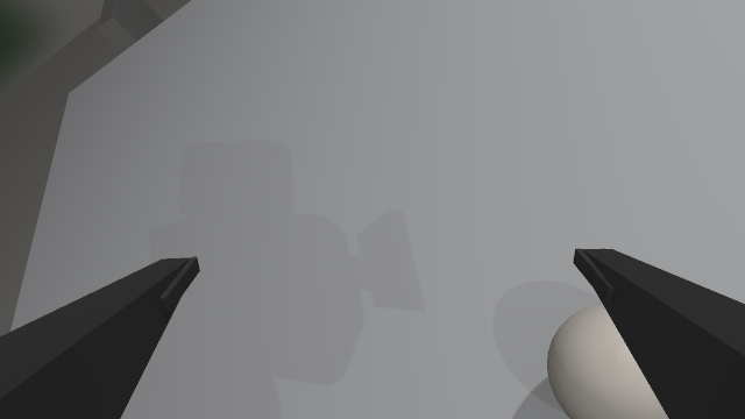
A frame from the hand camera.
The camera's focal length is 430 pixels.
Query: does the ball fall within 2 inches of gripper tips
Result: no
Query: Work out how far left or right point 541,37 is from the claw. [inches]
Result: right by 4.8
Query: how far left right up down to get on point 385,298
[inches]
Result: right by 0.2, then down by 4.3
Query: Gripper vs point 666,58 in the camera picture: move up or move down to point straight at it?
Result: up
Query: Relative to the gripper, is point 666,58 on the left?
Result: no
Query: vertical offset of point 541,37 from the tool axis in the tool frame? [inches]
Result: up by 1.7
